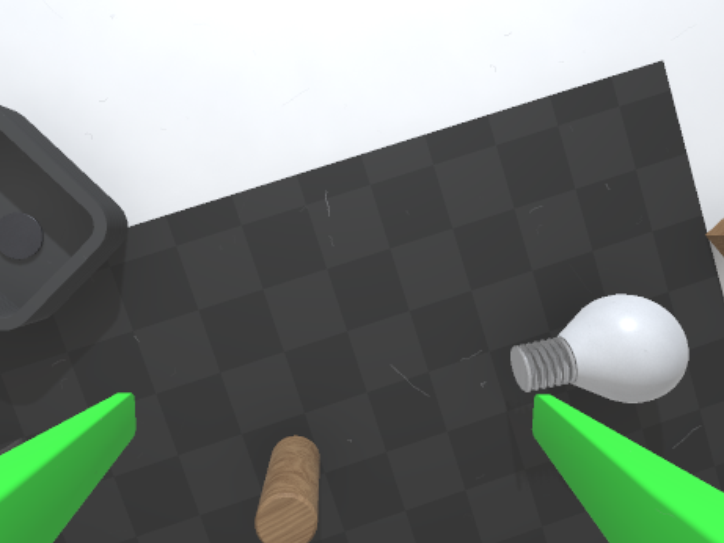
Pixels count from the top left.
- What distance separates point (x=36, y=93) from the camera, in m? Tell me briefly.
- About 0.265 meters.
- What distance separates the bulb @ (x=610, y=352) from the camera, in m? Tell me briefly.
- About 0.245 meters.
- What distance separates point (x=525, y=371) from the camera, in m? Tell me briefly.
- About 0.256 meters.
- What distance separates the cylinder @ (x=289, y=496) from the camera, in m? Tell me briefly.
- About 0.224 meters.
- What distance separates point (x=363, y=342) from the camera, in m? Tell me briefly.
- About 0.287 meters.
